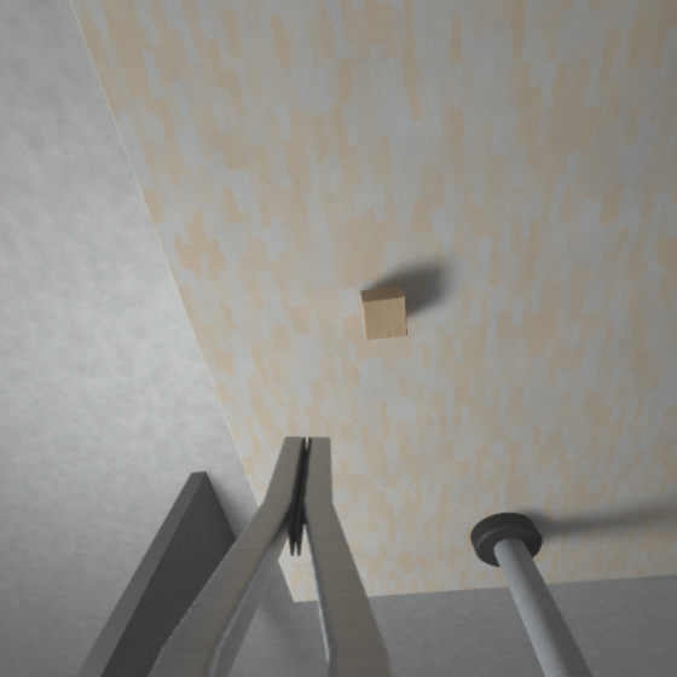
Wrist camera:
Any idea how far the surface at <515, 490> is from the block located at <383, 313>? 32.1cm.
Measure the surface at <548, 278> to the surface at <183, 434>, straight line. 147.7cm.
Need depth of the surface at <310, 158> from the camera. 25.2cm.
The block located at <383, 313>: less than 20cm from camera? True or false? False.
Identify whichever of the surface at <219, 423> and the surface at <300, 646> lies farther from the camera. The surface at <300, 646>.
